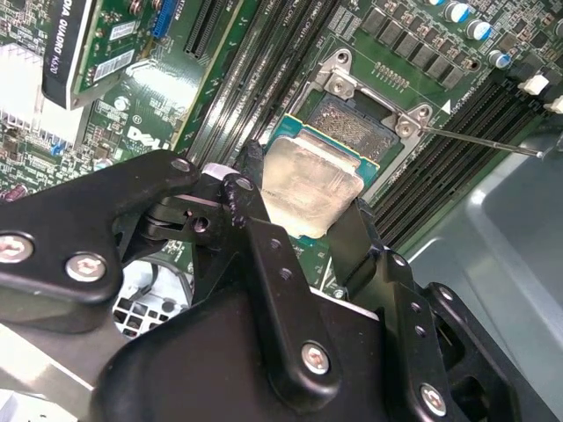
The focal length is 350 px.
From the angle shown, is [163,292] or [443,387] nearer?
[443,387]

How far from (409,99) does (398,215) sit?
78mm

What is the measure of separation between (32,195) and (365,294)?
3.70 inches

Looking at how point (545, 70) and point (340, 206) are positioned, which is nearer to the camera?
point (340, 206)

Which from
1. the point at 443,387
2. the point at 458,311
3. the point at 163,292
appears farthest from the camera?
the point at 163,292

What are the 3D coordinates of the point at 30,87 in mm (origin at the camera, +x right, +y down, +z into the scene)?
(-132, -65, 183)

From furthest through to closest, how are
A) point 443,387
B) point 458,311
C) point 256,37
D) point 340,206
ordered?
point 256,37
point 340,206
point 458,311
point 443,387

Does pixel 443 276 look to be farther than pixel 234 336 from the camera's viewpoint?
Yes

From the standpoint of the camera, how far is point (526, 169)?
20.0 centimetres

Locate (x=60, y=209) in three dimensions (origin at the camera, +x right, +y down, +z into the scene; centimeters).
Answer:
(-4.3, 0.0, 6.8)

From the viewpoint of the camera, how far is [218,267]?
98mm

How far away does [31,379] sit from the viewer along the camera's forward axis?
0.06 metres

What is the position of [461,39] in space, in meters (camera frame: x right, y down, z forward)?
(0.091, -0.085, 0.173)

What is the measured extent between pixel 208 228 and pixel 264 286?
0.132ft

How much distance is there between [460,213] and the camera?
0.23 meters

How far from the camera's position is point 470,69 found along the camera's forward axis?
181 mm

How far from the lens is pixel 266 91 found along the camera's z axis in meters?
0.19

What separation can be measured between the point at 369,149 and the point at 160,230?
5.65 inches

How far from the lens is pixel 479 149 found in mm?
203

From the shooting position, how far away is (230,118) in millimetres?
197

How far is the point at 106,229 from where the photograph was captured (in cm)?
7.0

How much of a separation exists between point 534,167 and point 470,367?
0.506 ft

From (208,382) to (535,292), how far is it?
17.1 cm
